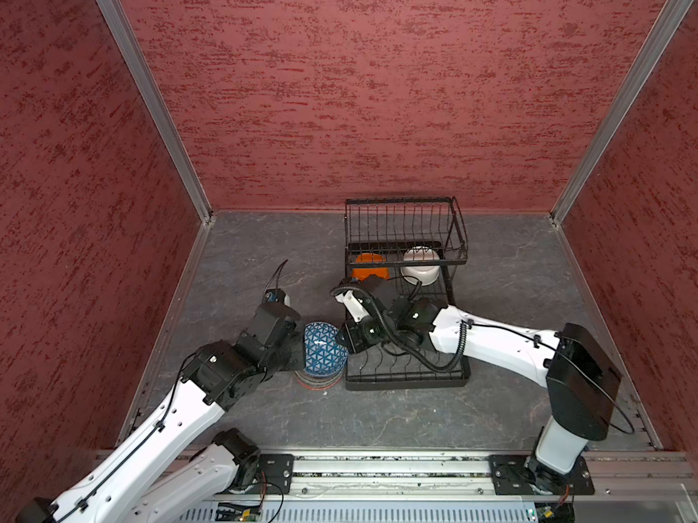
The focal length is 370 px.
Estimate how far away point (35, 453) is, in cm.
62.9
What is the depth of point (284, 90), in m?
0.945
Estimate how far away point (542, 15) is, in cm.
80.9
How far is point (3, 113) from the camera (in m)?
0.571
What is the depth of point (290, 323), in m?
0.567
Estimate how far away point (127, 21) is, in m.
0.821
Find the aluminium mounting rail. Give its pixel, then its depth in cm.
(317, 475), 76.3 cm
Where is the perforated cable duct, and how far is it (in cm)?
(519, 512), 71.7 cm
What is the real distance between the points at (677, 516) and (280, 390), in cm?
84.3
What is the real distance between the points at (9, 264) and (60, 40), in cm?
42.2
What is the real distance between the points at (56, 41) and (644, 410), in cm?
147.3
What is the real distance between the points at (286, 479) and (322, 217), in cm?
74.6
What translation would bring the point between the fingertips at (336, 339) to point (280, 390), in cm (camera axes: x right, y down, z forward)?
-13.6, 13.4, 5.4
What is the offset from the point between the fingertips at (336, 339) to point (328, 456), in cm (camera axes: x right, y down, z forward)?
-1.5, 24.4, -2.6
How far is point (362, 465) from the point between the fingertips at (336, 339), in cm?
26.2
